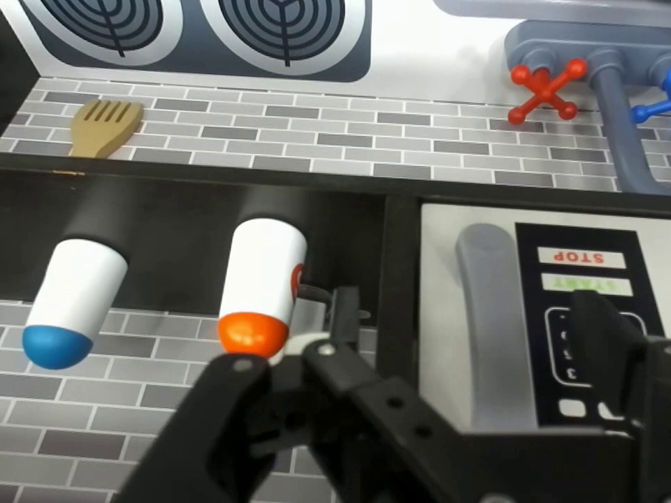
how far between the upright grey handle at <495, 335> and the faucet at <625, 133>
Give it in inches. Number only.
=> 9
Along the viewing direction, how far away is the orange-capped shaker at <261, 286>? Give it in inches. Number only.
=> 8
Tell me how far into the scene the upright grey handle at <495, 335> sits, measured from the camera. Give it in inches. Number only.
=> 6
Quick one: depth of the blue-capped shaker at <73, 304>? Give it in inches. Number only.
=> 9
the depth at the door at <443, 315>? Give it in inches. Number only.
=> 7
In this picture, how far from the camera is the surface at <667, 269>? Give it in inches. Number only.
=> 7
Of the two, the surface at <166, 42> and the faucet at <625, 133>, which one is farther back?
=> surface at <166, 42>
